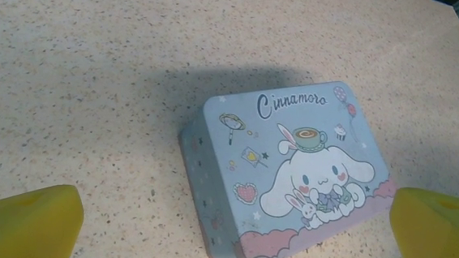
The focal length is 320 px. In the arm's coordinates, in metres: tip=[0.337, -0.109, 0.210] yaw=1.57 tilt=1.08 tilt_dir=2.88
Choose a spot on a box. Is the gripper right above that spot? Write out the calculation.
Box: pixel (285, 168)
Where the gripper would land: (124, 248)
Offset right in the picture ≈ 0.104 m
Offset up in the picture ≈ 0.058 m
Picture right, in the arm's axes = (cos(yaw), sin(yaw)) = (cos(1.57), sin(1.57)) = (0.001, 1.000)
Picture up, in the arm's axes = (-sin(yaw), cos(yaw)) = (-1.000, 0.001)
Move = offset right · picture right + offset up · picture up = 0.104 · (0.001, 1.000) + 0.058 · (-1.000, 0.001) = (-0.058, 0.104) m
Target = tip + move = (0.337, -0.109) + (-0.058, 0.104) = (0.279, -0.005) m
Length of the move = √((-0.058)² + 0.104²) = 0.119 m
Lined up (within 0.02 m)? 0.119 ≥ 0.02, so no
